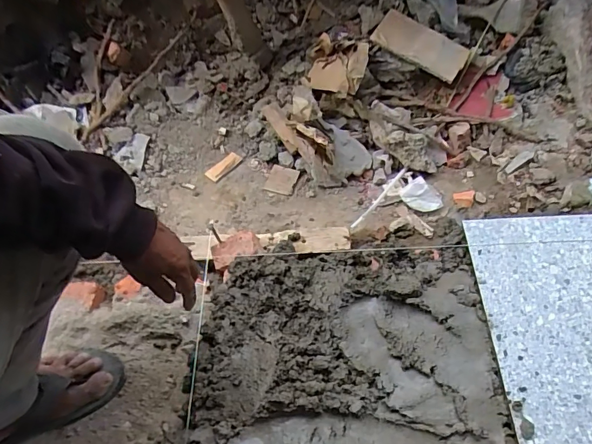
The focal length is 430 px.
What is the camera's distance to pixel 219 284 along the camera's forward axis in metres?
0.701

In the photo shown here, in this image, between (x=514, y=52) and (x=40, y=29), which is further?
(x=40, y=29)

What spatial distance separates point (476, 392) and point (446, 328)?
96mm

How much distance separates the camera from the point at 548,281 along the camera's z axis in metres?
0.598

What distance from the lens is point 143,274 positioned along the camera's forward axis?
50.0cm

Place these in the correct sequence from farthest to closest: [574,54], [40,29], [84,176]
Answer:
1. [40,29]
2. [574,54]
3. [84,176]

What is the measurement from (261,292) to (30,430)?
1.145 ft

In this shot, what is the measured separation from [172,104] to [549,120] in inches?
34.05

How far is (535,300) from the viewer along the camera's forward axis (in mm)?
582

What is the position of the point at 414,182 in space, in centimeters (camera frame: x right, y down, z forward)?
(24.8, -7.9, 88.0)

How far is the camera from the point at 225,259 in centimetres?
73.7

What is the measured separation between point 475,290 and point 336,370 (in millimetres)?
240

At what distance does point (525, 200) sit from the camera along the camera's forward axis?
839 millimetres

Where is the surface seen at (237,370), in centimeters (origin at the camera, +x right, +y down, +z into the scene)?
(-7.8, 20.2, 57.6)

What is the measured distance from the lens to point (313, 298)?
645mm

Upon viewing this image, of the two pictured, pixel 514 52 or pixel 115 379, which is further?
pixel 514 52

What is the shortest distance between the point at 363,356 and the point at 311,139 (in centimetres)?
43.7

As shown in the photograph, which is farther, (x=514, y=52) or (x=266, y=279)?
(x=514, y=52)

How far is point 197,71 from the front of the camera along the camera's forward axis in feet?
3.908

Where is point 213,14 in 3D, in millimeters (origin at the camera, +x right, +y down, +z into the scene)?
(-208, -539, 1254)

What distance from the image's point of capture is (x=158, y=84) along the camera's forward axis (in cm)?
114.3

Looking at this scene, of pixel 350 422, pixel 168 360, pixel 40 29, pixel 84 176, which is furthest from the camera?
pixel 40 29

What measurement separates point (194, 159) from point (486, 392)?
775mm
